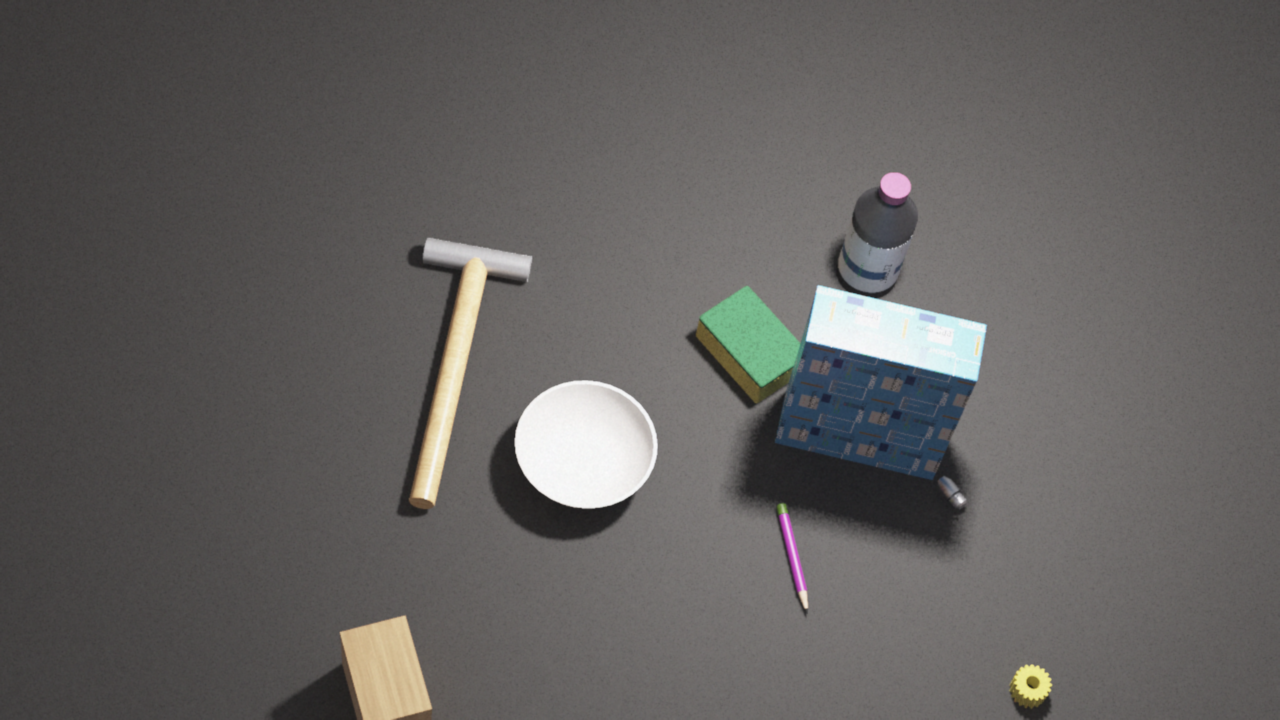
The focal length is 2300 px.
Query: Check: the sponge @ <749, 343> nearer than 20 ft to camera? Answer yes or no.
Result: Yes
Query: What is the direct line distance between the hammer @ <456, 349> and the box @ <879, 382>? Tell me briefly.
Result: Approximately 1.4 ft.
Query: What distance separates the hammer @ <456, 349> from the camera? Tell me briefly.
Result: I'd say 7.6 ft.
Query: Give me the depth of the box @ <879, 382>. Tell me briefly.
Result: Roughly 7.2 ft from the viewpoint.
Query: The point at <419, 501> closer than 3 ft to the lens? Answer yes or no.
Result: No
Query: What's the camera depth reading for the gear @ <1028, 693>? Tell me briefly.
Result: That's 7.2 ft.
Query: Camera distance of the point at <943, 437>? Tell me briefly.
Result: I'd estimate 7.4 ft.
